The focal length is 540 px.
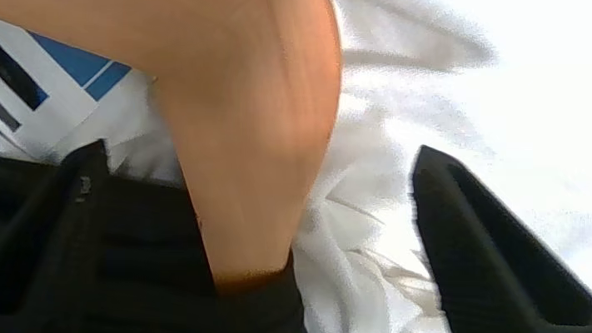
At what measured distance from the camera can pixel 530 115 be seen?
0.552ft

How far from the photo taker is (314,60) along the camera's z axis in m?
0.147

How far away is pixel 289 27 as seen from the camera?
0.472 ft

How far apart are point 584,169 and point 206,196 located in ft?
0.385

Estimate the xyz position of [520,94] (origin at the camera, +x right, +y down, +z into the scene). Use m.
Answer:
(0.062, -0.020, 0.164)

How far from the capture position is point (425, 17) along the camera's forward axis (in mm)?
149

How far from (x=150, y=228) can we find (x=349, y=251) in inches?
3.38

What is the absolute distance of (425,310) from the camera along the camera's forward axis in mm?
195

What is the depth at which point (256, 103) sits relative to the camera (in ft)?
0.487

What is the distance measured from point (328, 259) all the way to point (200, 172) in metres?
0.061

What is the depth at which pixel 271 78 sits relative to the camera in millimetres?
148

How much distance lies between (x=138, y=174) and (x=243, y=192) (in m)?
0.034

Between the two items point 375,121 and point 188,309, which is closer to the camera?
point 188,309

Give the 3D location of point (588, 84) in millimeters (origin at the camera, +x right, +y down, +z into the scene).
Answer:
(80, -22, 164)

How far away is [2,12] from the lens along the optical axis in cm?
13.3

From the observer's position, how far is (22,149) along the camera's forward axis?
0.169 meters

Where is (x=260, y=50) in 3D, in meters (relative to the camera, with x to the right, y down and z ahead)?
(-0.010, -0.031, 0.146)

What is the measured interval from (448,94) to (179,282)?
93mm

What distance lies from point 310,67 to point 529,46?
0.059 m
